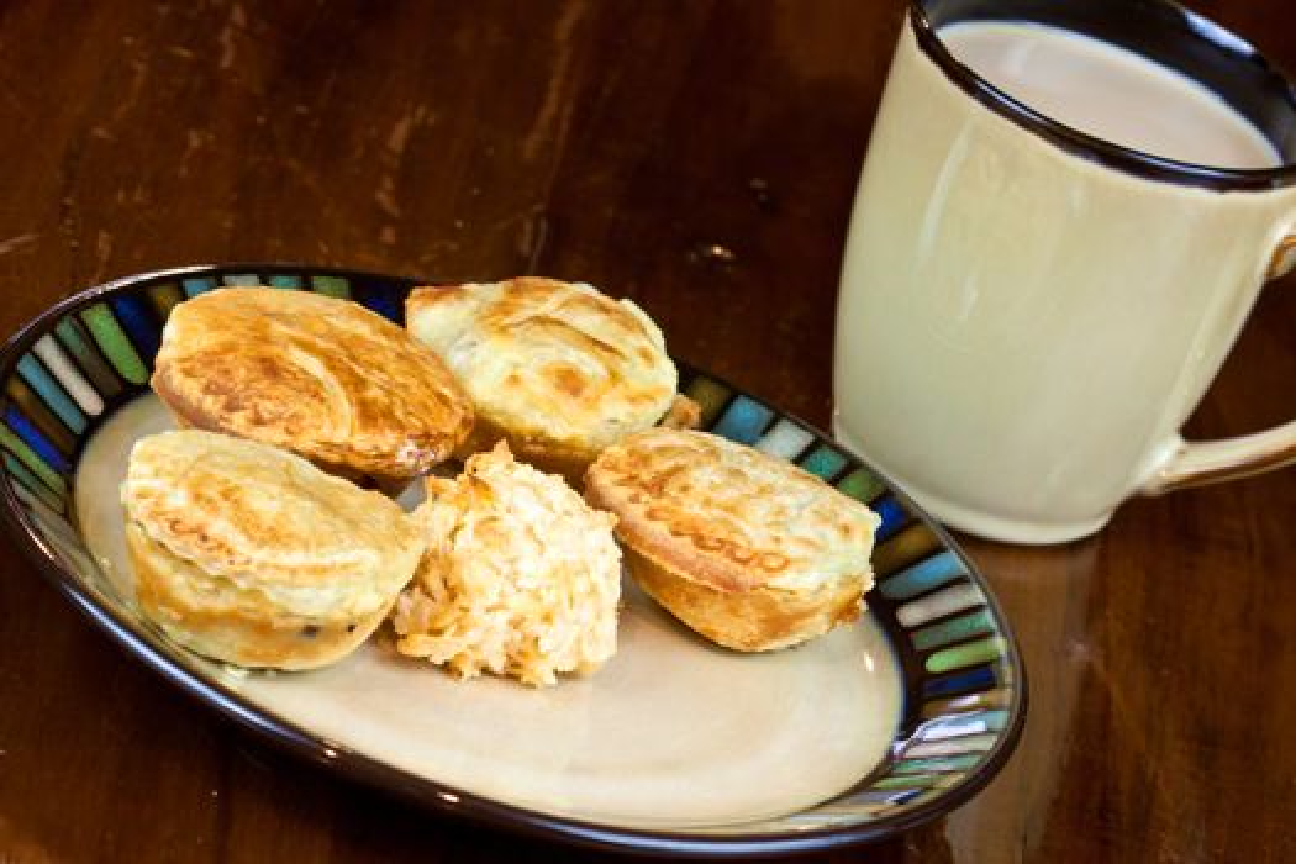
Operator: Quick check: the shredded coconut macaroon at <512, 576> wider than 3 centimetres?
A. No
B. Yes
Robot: B. Yes
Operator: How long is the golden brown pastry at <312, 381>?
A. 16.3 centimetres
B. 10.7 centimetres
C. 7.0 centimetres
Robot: C. 7.0 centimetres
